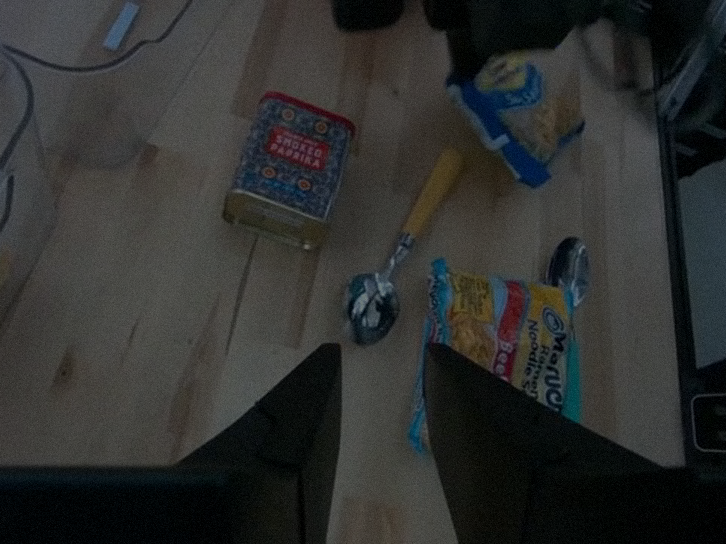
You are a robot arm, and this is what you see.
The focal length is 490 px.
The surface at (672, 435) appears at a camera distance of 0.392 m.
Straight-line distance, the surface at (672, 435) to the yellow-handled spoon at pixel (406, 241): 0.263 m.
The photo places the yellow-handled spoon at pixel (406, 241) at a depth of 0.357 m.
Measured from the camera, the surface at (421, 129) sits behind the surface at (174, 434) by 0.133 m.
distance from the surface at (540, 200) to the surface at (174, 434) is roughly 0.337 m
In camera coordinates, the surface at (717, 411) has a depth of 0.375 m.
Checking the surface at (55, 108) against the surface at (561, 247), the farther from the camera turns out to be the surface at (561, 247).
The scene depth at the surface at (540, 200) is 0.425 m.
